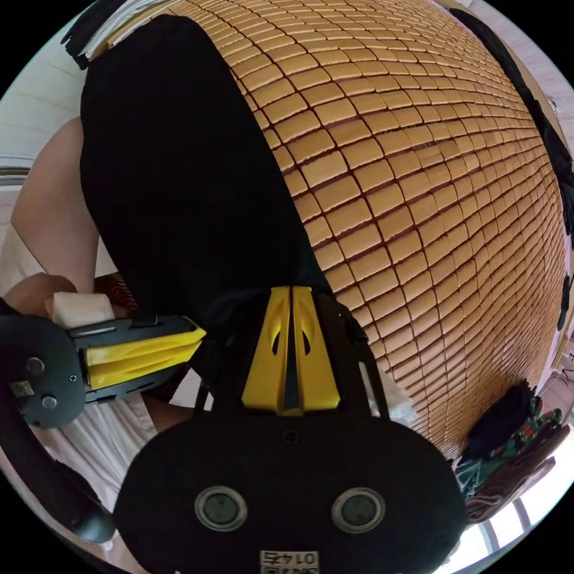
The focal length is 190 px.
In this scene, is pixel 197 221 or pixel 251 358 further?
pixel 197 221

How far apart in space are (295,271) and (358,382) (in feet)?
0.402

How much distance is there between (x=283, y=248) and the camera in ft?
0.553

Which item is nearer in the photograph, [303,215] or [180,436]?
[180,436]

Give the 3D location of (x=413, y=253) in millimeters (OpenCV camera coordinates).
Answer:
(130, -34, 172)

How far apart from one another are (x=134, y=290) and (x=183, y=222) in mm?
106

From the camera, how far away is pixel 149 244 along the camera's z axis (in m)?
0.168

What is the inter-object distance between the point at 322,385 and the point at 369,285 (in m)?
0.140

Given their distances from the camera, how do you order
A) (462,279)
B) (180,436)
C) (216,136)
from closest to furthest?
(180,436), (216,136), (462,279)

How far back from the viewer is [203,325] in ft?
0.621

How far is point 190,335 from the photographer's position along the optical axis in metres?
0.170

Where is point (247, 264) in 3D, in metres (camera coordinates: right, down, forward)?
(-0.037, -0.020, 0.173)

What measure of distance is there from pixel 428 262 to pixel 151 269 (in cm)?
29.9

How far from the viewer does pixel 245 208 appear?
159mm

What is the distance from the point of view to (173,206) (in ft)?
0.518

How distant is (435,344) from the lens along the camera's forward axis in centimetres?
19.8

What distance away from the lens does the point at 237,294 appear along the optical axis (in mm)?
180

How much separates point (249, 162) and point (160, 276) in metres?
0.144

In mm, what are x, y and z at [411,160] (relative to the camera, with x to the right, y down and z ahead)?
(127, -131, 147)

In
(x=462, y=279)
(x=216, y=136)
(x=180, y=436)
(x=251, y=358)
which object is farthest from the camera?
(x=462, y=279)

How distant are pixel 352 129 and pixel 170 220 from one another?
0.196 meters

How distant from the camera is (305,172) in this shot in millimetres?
152

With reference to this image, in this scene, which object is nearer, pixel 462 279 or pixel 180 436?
pixel 180 436
